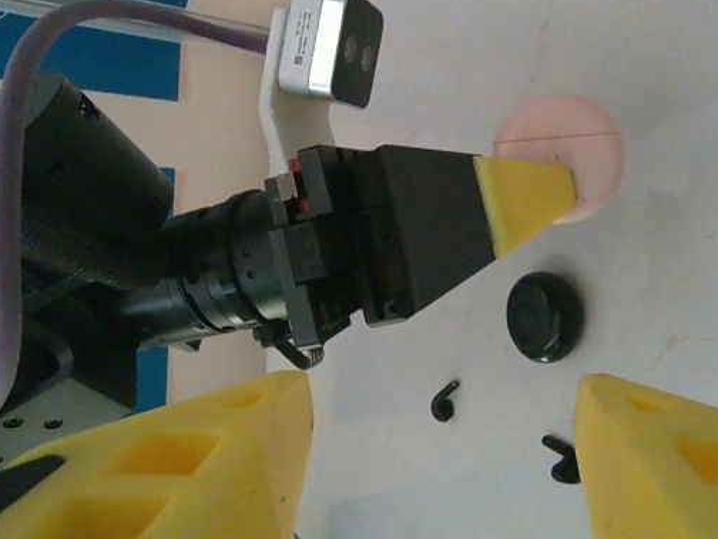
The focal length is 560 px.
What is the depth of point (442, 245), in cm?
18.7
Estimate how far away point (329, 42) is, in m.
0.199
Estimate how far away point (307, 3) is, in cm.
20.0
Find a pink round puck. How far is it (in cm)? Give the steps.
Position in the image: (554, 129)
Endpoints: (523, 104), (609, 197)
Apparent size = sqrt((609 - 523)**2 + (197 - 104)**2) = 127 px
True size ~ 4.7 cm
Distance from the camera = focal length * true size / apparent size = 560 * 4.7 / 127 = 20.7 cm
